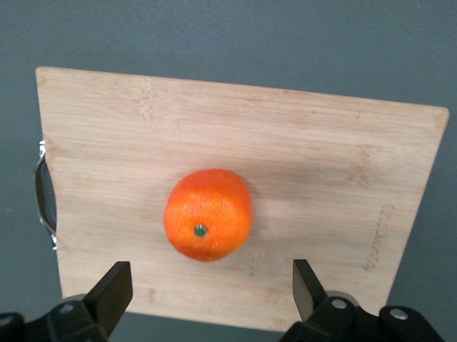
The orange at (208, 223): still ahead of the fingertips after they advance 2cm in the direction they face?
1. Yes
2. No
1
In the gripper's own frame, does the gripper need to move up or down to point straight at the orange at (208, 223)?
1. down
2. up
2
